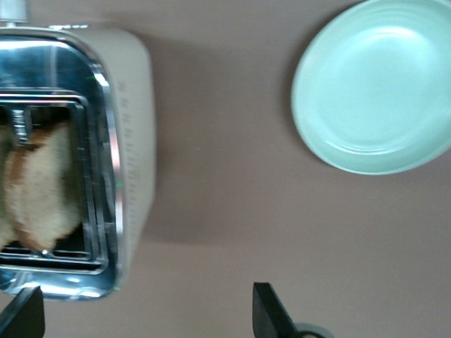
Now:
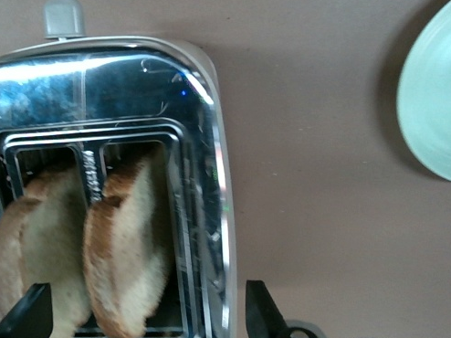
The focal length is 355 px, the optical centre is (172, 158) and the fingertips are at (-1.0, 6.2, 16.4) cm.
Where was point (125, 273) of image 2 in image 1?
[37, 200]
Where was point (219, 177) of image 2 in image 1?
[110, 138]
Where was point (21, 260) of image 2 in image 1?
out of view
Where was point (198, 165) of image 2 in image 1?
[95, 128]
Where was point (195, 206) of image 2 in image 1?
[94, 158]
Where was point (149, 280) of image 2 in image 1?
[63, 212]
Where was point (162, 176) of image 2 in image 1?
[75, 135]
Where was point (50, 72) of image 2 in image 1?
out of view
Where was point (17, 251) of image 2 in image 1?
out of view
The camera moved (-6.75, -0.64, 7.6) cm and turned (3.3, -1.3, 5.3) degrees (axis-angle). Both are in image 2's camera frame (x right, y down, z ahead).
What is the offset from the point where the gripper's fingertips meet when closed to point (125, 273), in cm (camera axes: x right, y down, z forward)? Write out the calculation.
Same point in image 1: (37, 200)
Lens distortion: small
Without the rotation = (37, 200) rotated by (-3.3, 1.3, -5.3) degrees = (50, 232)
Shift in x = 50 - 125 = -75 px
Pixels from centre = 50 - 172 = -122 px
Depth = (focal length · move right - pixels from centre · move ahead) / shift = (355 · (-6.75) - (-122) · 7.6) / (-75) = (-2396.25 - (-927.2)) / (-75) = -1469.05 / (-75) = 19.6 cm
Right of the camera = (x - centre x) · depth / focal length = (125 - 172) · 19.6 / 355 = -2.6 cm
Down from the camera = (y - centre y) · depth / focal length = (273 - 158) · 19.6 / 355 = 6.3 cm
From the fingertips = (right, down, depth) - fingertips = (-2.6, 6.3, 19.6) - (-1.0, 6.2, 16.4) = (-1.6, 0.1, 3.2) cm
Between the fingers? no
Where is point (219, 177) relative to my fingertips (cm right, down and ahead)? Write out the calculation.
Same point in image 1: (110, 138)
Lens distortion: small
Without the rotation = (110, 138) rotated by (-3.3, 1.3, -5.3) degrees = (118, 164)
Shift in x = 118 - 219 = -101 px
Pixels from centre = 118 - 172 = -54 px
Depth = (focal length · move right - pixels from centre · move ahead) / shift = (355 · (-6.75) - (-54) · 7.6) / (-101) = (-2396.25 - (-410.4)) / (-101) = -1985.85 / (-101) = 19.7 cm
Right of the camera = (x - centre x) · depth / focal length = (219 - 172) · 19.7 / 355 = 2.6 cm
Down from the camera = (y - centre y) · depth / focal length = (177 - 158) · 19.7 / 355 = 1.1 cm
From the fingertips = (right, down, depth) - fingertips = (2.6, 1.1, 19.7) - (-1.0, 6.2, 16.4) = (3.6, -5.1, 3.3) cm
Between the fingers? no
